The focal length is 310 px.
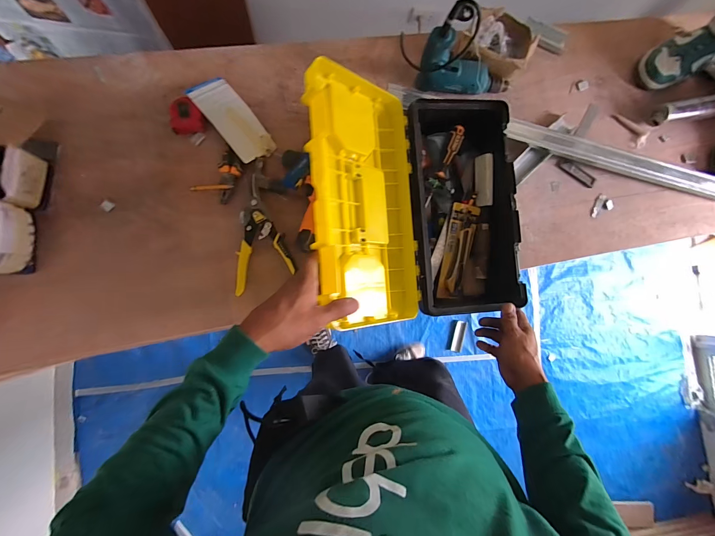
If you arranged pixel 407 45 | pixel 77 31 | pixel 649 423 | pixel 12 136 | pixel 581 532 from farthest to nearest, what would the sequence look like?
pixel 649 423 → pixel 77 31 → pixel 407 45 → pixel 12 136 → pixel 581 532

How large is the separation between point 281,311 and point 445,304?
41.0 centimetres

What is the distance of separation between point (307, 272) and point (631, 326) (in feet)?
5.76

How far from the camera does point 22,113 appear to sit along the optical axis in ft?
1.88

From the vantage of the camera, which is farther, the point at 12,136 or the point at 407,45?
the point at 407,45

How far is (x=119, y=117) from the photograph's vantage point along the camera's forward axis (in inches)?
24.94

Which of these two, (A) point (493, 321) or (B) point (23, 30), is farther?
(B) point (23, 30)

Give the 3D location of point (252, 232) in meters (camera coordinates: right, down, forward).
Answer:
(-0.212, -0.072, 0.634)

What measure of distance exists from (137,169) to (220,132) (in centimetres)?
18.4

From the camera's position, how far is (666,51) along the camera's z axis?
764 millimetres

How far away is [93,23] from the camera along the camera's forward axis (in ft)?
3.02

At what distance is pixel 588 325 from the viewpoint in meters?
1.49

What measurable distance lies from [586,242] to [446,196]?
1.299 feet

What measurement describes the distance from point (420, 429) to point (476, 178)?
51.4cm

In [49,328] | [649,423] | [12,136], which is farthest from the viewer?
[649,423]

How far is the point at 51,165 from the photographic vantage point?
60.3cm

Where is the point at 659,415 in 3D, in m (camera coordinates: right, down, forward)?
(1.399, 0.683, 1.459)

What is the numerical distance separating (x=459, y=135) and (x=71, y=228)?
781 millimetres

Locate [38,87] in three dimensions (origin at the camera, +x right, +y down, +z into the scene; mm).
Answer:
(-615, -348, 606)

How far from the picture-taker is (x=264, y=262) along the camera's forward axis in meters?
0.65

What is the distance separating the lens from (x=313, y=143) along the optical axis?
1.527 feet

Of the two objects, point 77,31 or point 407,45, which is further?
point 77,31

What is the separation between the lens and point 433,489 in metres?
0.27
